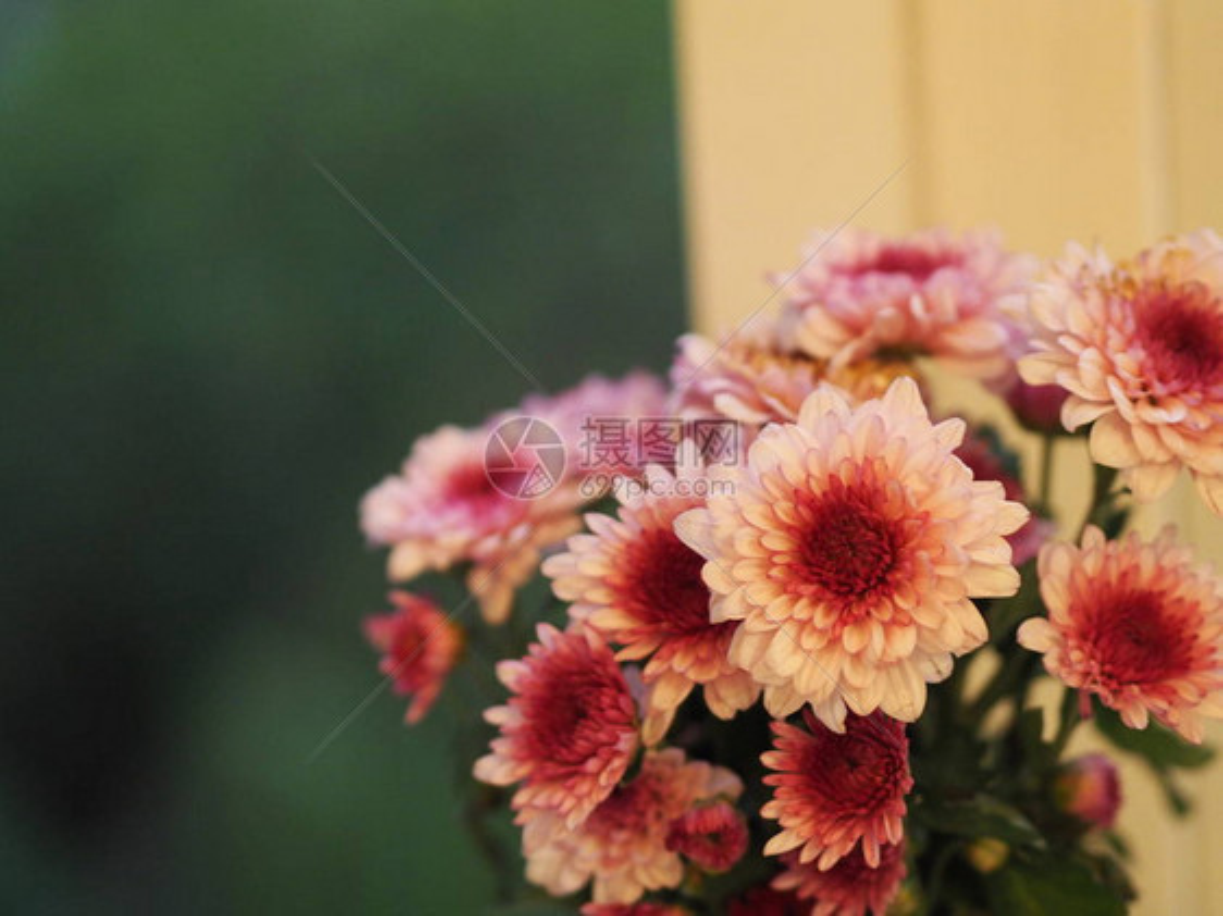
Operator: From this photo, how wide is the pink chrysanthemum @ (851, 553)?
a. 3.2 inches b. 5.0 inches c. 7.8 inches d. 2.1 inches
Robot: d. 2.1 inches
